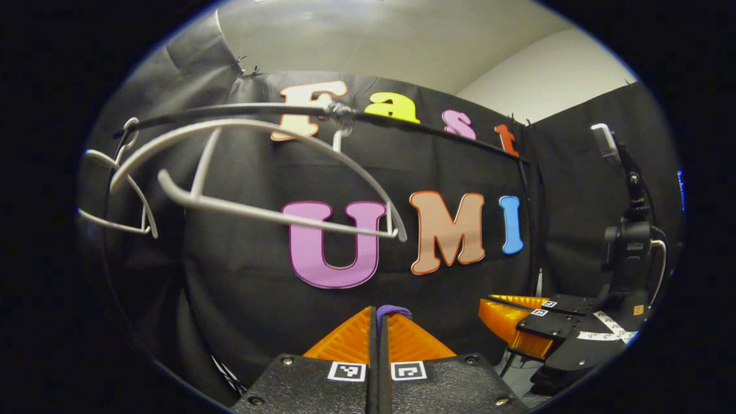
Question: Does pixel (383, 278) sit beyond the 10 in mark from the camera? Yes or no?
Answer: Yes

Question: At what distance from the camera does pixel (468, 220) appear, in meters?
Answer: 0.66 m

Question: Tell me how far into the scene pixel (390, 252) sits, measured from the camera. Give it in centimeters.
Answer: 59 cm

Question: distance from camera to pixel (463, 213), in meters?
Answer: 0.66 m

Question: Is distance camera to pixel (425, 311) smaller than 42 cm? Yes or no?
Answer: No

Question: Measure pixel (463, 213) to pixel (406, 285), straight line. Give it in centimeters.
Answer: 34 cm

